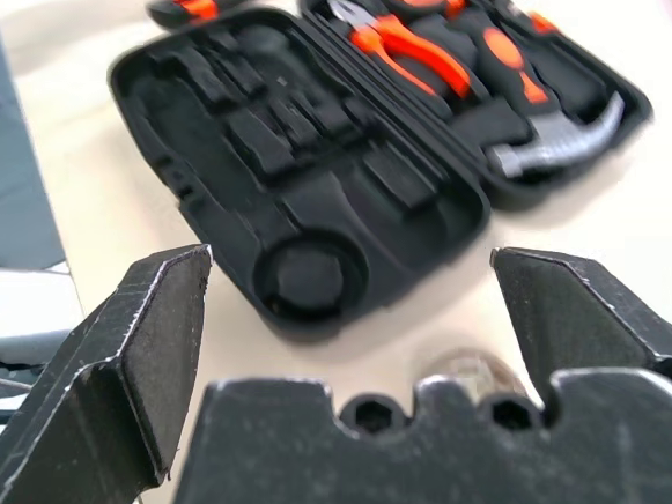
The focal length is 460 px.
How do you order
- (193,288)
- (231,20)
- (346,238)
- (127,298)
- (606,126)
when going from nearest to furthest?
(127,298) < (193,288) < (346,238) < (606,126) < (231,20)

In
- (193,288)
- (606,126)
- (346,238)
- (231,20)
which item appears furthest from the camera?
(231,20)

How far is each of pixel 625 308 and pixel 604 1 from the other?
0.44m

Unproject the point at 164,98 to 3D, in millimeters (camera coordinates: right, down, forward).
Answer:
(-116, -105, 310)

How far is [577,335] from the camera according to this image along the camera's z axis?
0.07 metres

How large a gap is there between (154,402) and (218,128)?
259mm

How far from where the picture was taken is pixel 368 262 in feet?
0.76

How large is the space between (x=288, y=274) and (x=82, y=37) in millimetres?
284

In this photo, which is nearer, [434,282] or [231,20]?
[434,282]

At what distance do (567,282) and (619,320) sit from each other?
13 mm

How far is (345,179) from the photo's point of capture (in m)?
0.27

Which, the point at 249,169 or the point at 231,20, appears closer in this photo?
the point at 249,169

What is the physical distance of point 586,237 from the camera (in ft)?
0.88

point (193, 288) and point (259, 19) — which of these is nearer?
point (193, 288)

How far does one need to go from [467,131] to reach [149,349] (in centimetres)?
25.5

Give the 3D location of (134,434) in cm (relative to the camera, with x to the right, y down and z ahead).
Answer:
(-2.8, 2.5, 6.3)

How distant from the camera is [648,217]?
275 mm

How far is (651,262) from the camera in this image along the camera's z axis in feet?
0.85

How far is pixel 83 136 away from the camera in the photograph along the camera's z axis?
0.30m

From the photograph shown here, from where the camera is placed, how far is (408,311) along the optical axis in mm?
245

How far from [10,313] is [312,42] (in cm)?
34.8

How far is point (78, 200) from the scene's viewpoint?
0.28m

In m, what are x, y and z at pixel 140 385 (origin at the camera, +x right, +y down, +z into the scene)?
(-0.026, 0.018, 0.061)
